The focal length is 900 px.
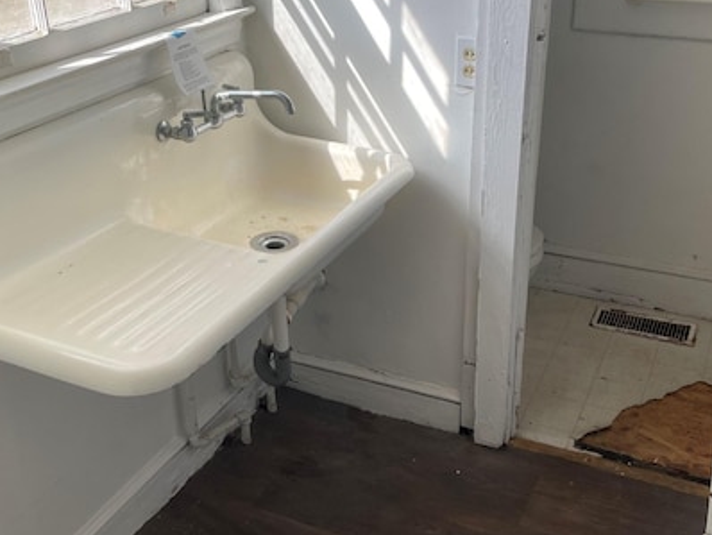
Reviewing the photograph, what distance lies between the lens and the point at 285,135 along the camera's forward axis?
83.2 inches

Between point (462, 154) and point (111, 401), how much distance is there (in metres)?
0.93

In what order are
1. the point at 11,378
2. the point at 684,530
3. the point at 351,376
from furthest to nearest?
the point at 351,376 → the point at 684,530 → the point at 11,378

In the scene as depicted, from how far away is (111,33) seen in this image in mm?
1735

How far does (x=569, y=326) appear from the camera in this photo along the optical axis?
9.23 feet

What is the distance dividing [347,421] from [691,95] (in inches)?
53.7

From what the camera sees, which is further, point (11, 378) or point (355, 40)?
point (355, 40)

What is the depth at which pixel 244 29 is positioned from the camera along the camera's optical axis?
213 centimetres

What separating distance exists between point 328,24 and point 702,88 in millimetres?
1191

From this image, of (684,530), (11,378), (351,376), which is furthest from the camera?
(351,376)

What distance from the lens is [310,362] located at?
8.01 ft

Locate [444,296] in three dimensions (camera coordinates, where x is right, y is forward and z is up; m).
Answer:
(0.22, 2.19, -0.07)

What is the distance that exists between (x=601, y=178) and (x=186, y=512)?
162cm

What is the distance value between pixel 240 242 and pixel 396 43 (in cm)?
56

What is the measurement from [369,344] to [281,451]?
0.35 metres

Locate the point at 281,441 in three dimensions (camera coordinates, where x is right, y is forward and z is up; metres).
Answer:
(-0.19, 2.31, -0.44)

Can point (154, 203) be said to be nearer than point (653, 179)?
Yes

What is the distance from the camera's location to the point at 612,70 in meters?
2.67

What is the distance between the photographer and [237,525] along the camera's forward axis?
2.04 m

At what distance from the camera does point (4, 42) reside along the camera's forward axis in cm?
151

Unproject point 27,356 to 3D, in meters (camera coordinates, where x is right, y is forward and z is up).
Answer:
(-0.48, 1.34, -0.13)

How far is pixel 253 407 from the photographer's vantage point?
93.8 inches

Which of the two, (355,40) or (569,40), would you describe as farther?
(569,40)
